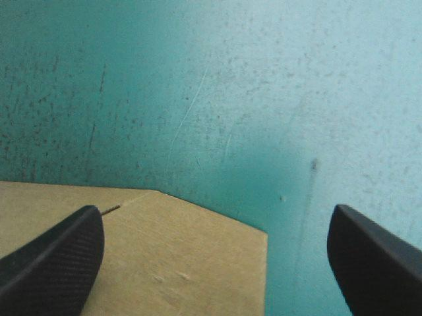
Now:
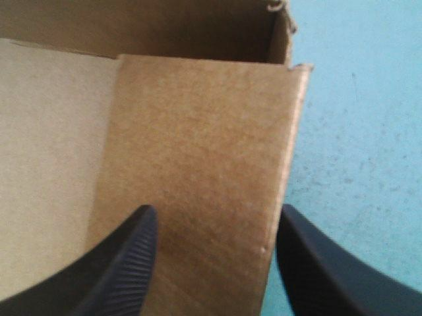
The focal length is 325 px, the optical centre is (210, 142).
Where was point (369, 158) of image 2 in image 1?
[304, 53]
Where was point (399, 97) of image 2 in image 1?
out of view
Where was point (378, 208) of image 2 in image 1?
[317, 92]
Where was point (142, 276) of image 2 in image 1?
on the gripper
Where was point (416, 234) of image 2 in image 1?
[350, 107]
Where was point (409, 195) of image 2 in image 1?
[341, 77]
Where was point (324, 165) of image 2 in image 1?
[268, 66]
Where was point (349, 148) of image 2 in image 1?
[287, 48]
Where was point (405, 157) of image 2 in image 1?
[334, 46]
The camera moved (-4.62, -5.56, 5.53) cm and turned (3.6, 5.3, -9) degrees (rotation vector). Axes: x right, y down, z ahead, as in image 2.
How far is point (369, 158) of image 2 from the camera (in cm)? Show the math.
Match in image 1: (304, 53)
Lens distortion: small
Corrected for the turn = (304, 53) rotated by (-3.6, -5.3, 9) degrees = (282, 89)
Disparity in x = 282 - 369 = -87 px
Pixels from centre = 282 - 210 = 72 px
Depth = (focal length * move right - pixels from centre * move ahead) / disparity = (325 * (-4.62) - 72 * 5.53) / (-87) = (-1501.5 - 398.16) / (-87) = -1899.66 / (-87) = 21.8 cm
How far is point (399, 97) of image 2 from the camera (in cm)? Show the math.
Match in image 1: out of view, so can't triangulate
Depth ≈ 22.2 cm
